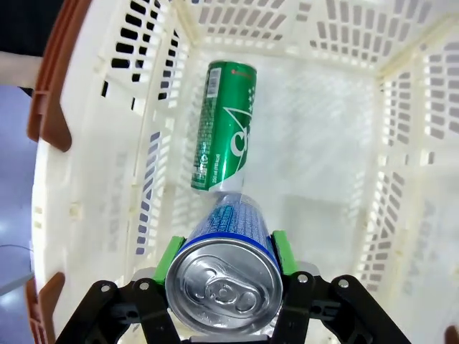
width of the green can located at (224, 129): 5 centimetres
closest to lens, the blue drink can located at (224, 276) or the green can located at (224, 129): the blue drink can
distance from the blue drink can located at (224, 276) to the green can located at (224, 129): 15 centimetres
